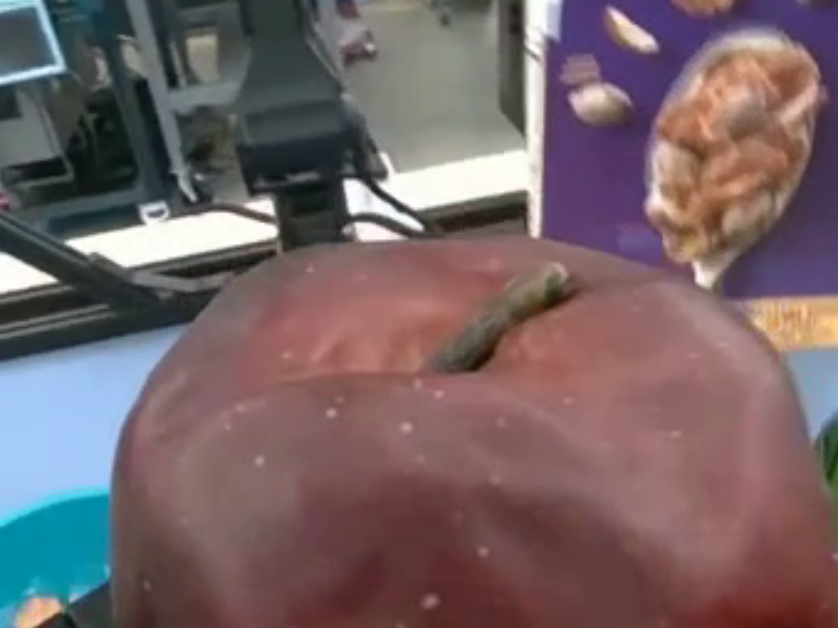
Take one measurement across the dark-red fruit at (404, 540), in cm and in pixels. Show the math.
Real span ≈ 6.0 cm
Opposite edges: (112, 540), (834, 540)
Span in pixels = 834 - 112 = 722 px
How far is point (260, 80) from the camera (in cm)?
51.0
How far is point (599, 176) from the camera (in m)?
0.423
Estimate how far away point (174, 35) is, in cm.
278.8
